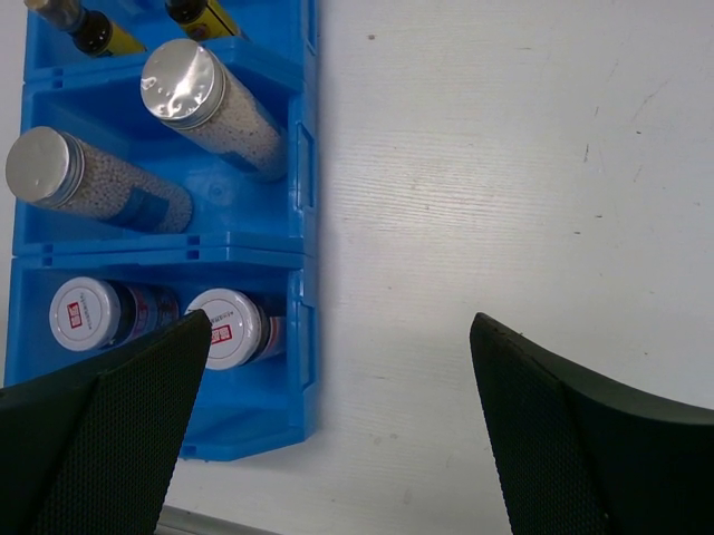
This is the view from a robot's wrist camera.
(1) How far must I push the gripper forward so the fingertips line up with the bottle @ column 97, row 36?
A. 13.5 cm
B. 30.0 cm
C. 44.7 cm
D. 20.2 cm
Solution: B.
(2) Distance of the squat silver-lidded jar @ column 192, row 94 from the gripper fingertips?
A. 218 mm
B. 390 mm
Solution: A.
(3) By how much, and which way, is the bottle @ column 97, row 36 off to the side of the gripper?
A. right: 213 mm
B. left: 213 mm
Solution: B.
